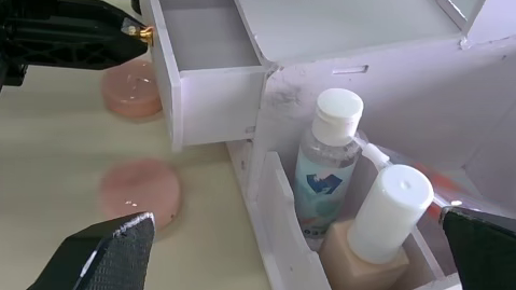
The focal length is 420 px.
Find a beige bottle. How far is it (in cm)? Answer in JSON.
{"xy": [364, 260], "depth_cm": 19.9}
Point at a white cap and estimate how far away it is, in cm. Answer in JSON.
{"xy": [401, 194], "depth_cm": 17.2}
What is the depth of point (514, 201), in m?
0.279
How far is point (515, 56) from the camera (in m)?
0.248
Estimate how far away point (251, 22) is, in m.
0.224
